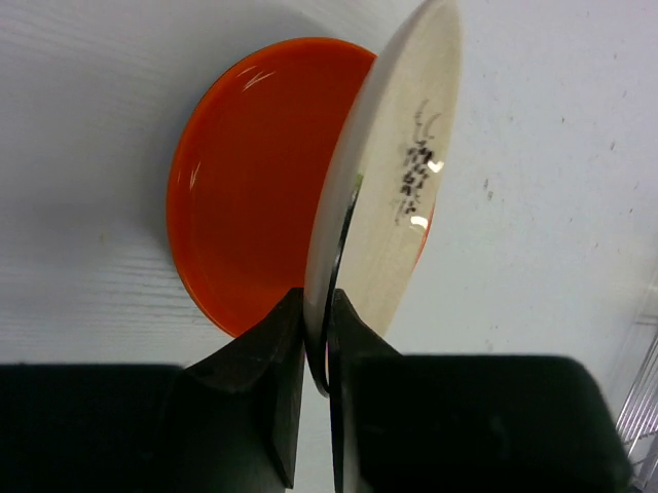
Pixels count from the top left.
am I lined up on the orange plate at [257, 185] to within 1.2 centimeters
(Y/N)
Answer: N.
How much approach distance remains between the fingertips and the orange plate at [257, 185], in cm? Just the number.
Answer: 5.9
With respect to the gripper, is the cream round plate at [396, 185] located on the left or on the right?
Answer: right
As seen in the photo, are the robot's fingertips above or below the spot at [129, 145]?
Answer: Below.
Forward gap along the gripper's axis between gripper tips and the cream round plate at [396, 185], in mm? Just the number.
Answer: 67
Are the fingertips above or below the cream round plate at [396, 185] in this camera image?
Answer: Below.
